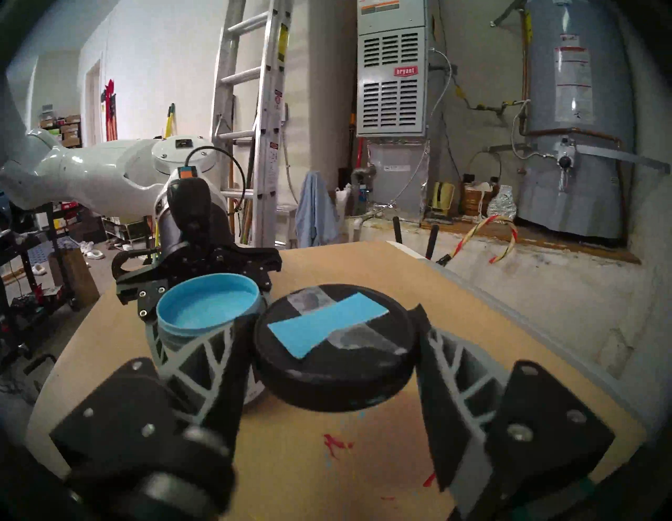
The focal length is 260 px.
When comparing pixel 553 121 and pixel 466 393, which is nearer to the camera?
pixel 466 393

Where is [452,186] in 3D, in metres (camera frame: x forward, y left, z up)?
(1.388, -0.674, 0.383)

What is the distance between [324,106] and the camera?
147.4 cm

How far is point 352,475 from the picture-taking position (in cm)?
12.8

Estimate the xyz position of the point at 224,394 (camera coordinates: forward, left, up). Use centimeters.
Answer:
(7.3, 3.3, -4.3)

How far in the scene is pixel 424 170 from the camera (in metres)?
1.357

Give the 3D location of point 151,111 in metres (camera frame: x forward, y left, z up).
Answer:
(2.181, 1.776, 1.399)

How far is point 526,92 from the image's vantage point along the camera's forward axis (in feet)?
3.775

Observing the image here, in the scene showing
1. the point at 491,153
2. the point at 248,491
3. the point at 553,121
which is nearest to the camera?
the point at 248,491

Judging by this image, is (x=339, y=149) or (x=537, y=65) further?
(x=339, y=149)

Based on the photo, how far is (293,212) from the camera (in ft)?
5.025

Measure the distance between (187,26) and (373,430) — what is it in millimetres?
2860

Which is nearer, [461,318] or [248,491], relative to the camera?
[248,491]

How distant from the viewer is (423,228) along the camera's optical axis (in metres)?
1.292

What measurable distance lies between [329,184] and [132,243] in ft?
8.077

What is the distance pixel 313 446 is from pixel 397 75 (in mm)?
1427

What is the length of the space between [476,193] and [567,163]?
49.5 cm

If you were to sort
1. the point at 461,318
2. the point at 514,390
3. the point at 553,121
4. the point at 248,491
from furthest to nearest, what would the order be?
1. the point at 553,121
2. the point at 461,318
3. the point at 248,491
4. the point at 514,390

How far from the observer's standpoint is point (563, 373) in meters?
0.182

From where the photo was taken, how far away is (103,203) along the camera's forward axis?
275 millimetres

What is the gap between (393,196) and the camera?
4.881 ft

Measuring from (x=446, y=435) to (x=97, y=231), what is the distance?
4.497 m

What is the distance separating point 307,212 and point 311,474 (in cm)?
115.9
